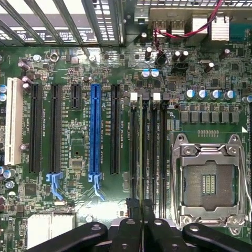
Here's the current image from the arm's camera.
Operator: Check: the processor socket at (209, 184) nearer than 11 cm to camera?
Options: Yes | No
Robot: No
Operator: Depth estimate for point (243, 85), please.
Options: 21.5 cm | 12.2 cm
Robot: 21.5 cm
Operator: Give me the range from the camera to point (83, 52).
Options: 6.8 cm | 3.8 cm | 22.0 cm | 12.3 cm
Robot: 22.0 cm
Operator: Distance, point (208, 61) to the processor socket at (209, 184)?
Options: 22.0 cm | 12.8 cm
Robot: 12.8 cm
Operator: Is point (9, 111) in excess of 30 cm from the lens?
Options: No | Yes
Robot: No
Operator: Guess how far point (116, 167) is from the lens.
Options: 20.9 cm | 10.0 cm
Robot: 20.9 cm
